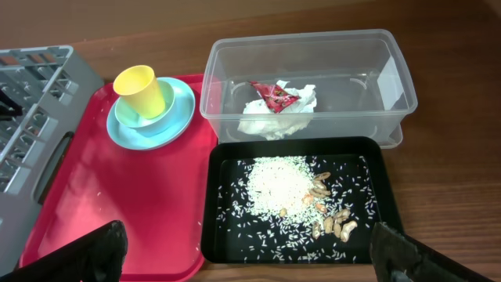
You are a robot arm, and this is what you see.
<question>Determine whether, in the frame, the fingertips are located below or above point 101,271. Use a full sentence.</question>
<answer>The fingertips appear above point 101,271 in the frame.</answer>
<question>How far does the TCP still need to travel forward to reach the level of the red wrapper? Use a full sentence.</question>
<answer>Along the gripper's pointing direction, the red wrapper lies ahead of the fingertips by 36.7 centimetres.</answer>
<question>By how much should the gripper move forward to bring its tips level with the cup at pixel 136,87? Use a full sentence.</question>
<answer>The axial distance from the jaws to the cup at pixel 136,87 is 39.3 centimetres.</answer>
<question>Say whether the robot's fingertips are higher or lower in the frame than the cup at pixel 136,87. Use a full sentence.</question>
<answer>The robot's fingertips are lower in the frame.</answer>
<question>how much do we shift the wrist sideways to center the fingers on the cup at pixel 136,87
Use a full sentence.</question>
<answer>The side offset from the fingertips to the cup at pixel 136,87 works out to 20.9 centimetres to the left.</answer>
